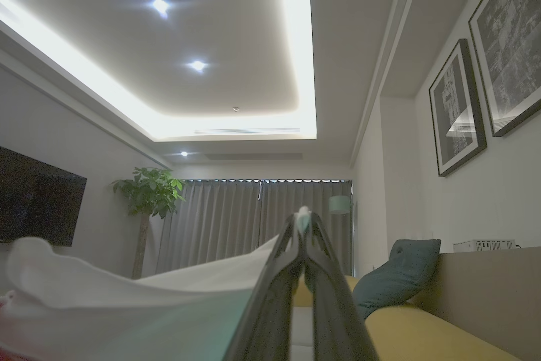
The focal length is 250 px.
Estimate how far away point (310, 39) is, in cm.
179.6
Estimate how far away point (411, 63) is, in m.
1.657
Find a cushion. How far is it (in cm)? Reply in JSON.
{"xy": [394, 282], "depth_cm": 98.9}
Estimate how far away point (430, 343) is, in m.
0.584
